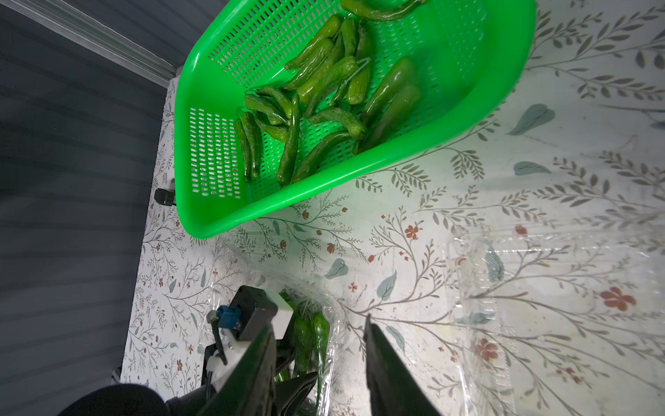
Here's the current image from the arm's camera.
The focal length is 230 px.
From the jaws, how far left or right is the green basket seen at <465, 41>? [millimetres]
120 millimetres right
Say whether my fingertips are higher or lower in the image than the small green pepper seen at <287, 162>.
lower
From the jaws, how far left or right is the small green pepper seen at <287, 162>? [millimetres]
48 millimetres left
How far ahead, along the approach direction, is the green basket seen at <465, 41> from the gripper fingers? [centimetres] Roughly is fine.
17 centimetres
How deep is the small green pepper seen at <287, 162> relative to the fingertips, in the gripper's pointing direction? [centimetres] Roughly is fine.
24 centimetres
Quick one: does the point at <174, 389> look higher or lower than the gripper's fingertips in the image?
lower
